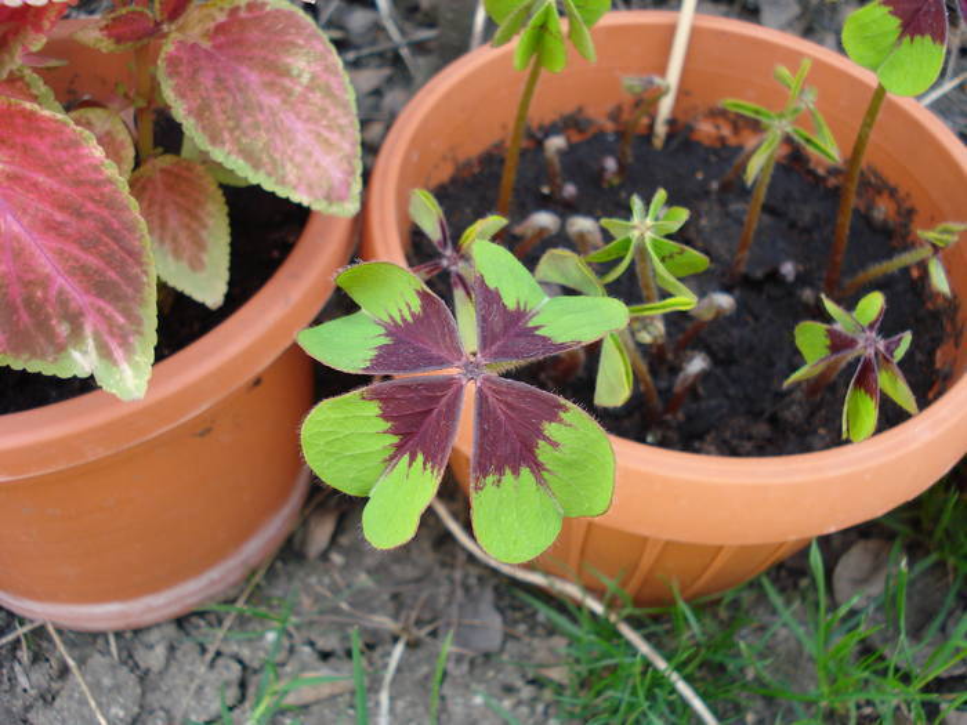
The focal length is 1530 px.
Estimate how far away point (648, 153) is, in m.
0.582
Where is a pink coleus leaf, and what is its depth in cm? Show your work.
Pixel: (185, 225)
Edge pixels: (162, 156), (214, 308)
Size in the image = sqrt((214 - 162)**2 + (308 - 156)**2) = 161 px
Actual size ~ 4.9 cm
Distance = focal length * actual size / size in the image = 1530 * 4.9 / 161 = 46.6 cm
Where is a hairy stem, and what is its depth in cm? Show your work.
Pixel: (851, 191)
Edge pixels: (826, 293), (879, 83)
Size in the image = sqrt((879 - 826)**2 + (293 - 83)**2) = 217 px
Actual size ~ 7.2 cm
Distance = focal length * actual size / size in the image = 1530 * 7.2 / 217 = 50.8 cm
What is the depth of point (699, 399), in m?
0.514
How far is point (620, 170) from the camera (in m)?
0.569
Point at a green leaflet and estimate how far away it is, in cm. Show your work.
Pixel: (539, 506)
Edge pixels: (485, 548), (605, 435)
Size in the image = sqrt((605 - 485)**2 + (548 - 435)**2) = 165 px
Actual size ~ 4.3 cm
Distance = focal length * actual size / size in the image = 1530 * 4.3 / 165 = 39.9 cm
